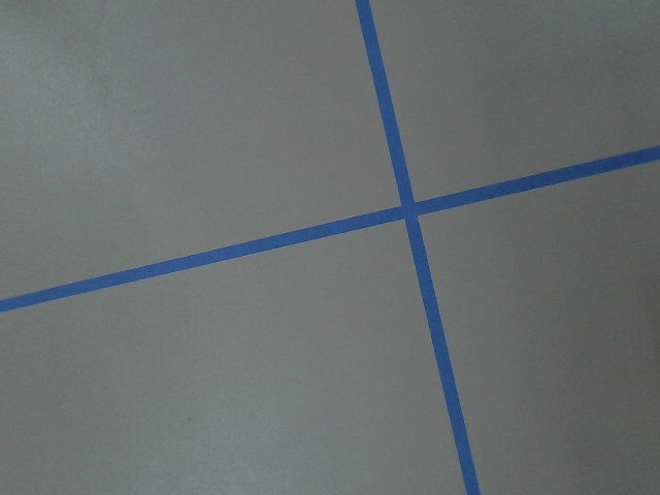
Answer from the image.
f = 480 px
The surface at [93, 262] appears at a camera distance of thirty-nine centimetres.
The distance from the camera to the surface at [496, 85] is thirty-five centimetres.
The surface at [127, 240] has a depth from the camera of thirty-nine centimetres.
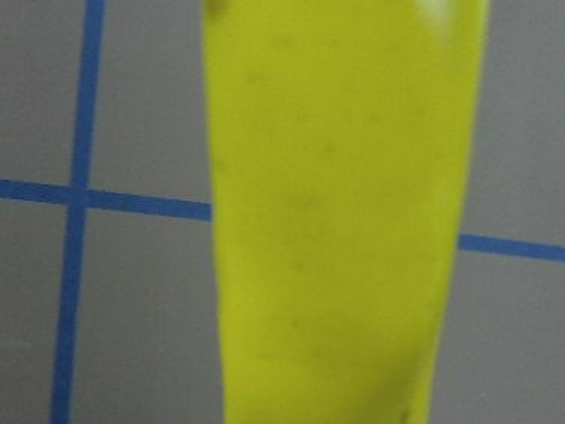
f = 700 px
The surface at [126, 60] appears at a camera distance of thirty-nine centimetres.
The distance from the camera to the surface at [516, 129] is forty-six centimetres.
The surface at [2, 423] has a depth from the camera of thirty-six centimetres.
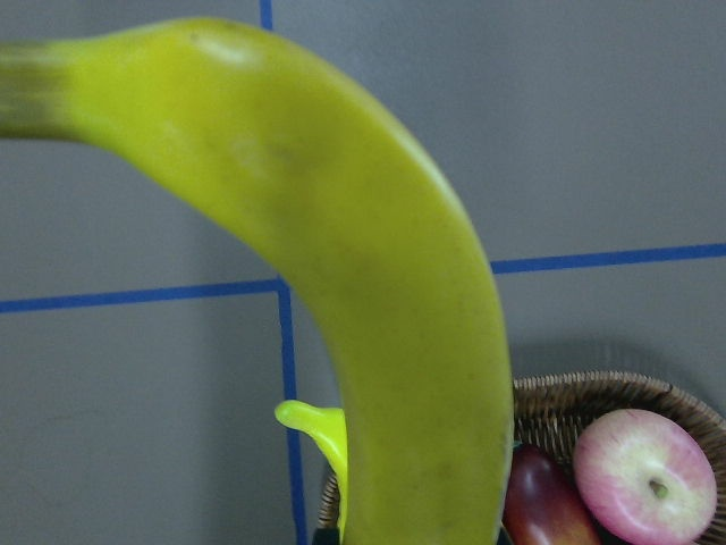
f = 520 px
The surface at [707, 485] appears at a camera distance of thirty-two centimetres.
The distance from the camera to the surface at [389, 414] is ten centimetres.
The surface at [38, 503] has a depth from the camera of forty-three centimetres.
